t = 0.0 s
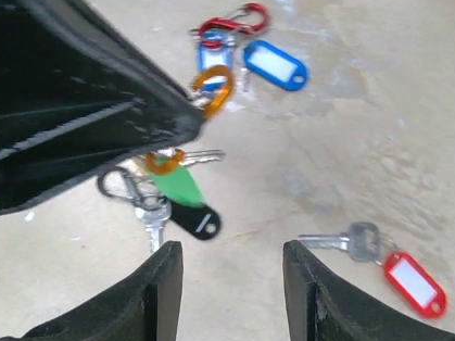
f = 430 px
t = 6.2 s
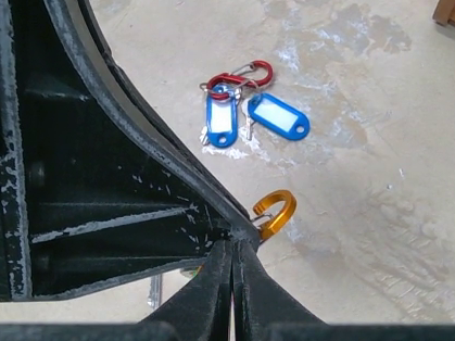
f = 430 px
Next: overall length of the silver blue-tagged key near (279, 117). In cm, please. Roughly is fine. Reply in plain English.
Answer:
It's 5 cm long.
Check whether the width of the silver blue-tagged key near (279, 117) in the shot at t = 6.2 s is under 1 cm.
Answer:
no
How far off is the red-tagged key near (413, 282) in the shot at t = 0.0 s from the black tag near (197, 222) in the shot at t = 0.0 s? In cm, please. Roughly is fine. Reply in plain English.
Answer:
Somewhere around 14 cm.
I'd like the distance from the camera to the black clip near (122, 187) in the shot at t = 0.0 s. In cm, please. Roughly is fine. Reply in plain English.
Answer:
Close to 29 cm.
